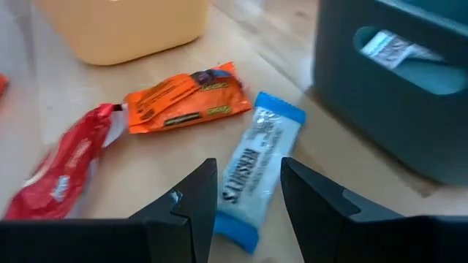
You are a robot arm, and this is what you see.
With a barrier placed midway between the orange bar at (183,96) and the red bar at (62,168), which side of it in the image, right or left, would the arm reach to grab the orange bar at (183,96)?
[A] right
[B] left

A

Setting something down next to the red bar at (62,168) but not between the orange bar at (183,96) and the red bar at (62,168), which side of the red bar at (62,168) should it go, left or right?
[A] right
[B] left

B

